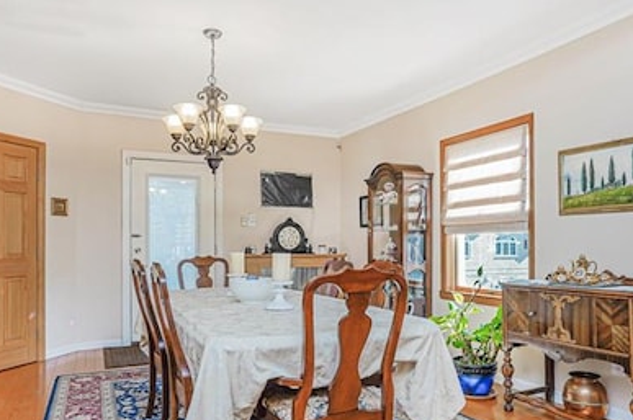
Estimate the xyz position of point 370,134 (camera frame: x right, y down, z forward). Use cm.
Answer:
(61, -83, 574)

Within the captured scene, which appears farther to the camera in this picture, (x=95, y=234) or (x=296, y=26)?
(x=95, y=234)

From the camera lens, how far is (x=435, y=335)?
227cm

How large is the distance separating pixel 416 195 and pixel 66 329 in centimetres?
359

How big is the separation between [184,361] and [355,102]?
11.6 ft

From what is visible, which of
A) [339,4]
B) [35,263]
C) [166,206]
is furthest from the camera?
[166,206]

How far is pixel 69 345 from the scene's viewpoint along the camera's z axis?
4.86m

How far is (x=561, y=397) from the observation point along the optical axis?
329 centimetres

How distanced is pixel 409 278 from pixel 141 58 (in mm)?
2905

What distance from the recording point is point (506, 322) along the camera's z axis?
10.7ft

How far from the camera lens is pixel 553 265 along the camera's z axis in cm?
341

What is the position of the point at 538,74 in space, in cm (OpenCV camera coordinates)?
(157, -95, 363)

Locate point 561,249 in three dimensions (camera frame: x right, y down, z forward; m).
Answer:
(1.64, 0.27, 3.36)

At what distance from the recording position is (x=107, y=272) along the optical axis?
5.13 metres

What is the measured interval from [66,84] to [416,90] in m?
3.15

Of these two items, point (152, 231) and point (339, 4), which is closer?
point (339, 4)

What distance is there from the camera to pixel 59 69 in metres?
4.19

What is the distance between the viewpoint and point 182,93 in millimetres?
4805

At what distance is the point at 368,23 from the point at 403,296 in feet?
6.84

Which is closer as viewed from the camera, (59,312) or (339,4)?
(339,4)

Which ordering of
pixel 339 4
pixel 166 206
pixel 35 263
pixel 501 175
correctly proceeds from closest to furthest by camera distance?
1. pixel 339 4
2. pixel 501 175
3. pixel 35 263
4. pixel 166 206

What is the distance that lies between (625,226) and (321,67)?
2473mm

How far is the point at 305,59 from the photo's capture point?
13.0 ft
